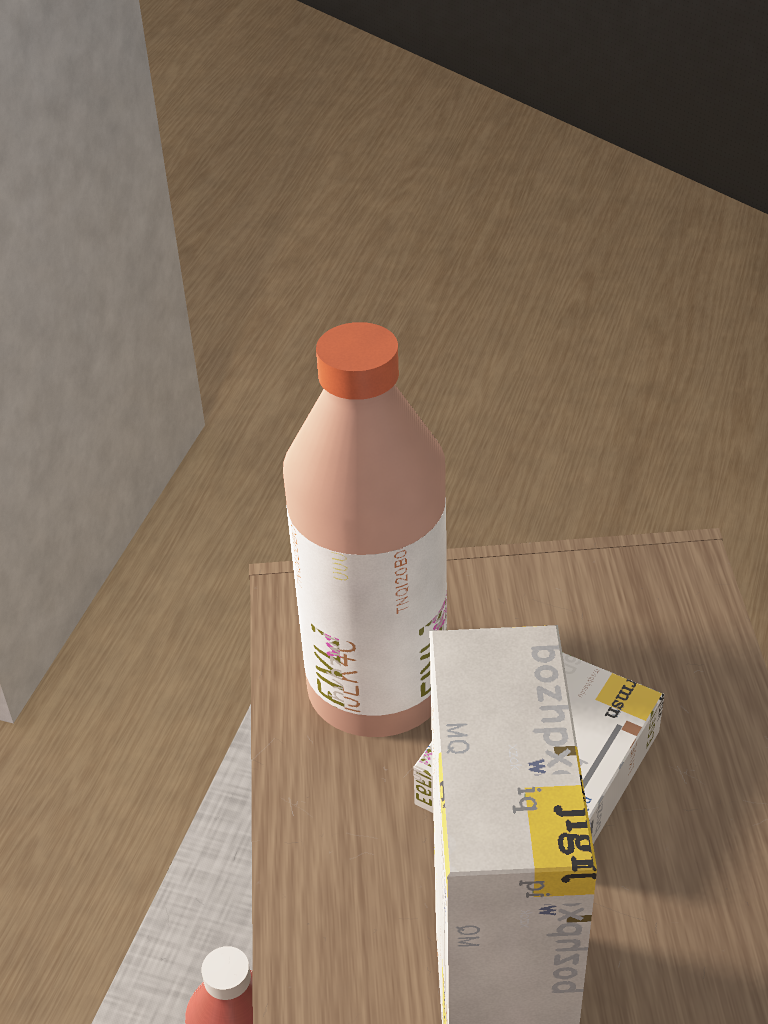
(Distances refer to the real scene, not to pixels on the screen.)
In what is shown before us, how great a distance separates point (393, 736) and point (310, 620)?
7.2 centimetres

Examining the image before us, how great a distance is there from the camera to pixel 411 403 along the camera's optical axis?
3112mm

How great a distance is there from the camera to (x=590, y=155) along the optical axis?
12.659 feet

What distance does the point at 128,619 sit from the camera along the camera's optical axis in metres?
2.675

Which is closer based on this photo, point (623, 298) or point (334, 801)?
point (334, 801)

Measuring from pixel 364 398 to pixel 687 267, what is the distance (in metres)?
3.065

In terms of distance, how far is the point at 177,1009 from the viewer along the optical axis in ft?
3.628

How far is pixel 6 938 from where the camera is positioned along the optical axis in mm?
2197

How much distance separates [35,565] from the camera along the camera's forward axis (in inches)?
97.17

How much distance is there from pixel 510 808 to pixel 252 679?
0.282 m

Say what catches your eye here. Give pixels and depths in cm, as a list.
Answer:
- bottle (367, 539): 55.2 cm

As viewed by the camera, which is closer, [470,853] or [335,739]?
[470,853]

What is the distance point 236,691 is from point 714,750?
196.9cm

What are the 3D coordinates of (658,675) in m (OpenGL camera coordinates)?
(0.124, -0.074, -0.654)

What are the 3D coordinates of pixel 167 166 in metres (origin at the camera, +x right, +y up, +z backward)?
(-0.584, 0.931, -3.897)

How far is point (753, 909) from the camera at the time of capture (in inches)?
22.24

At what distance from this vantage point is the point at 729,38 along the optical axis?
3442mm

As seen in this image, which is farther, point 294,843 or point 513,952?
point 294,843
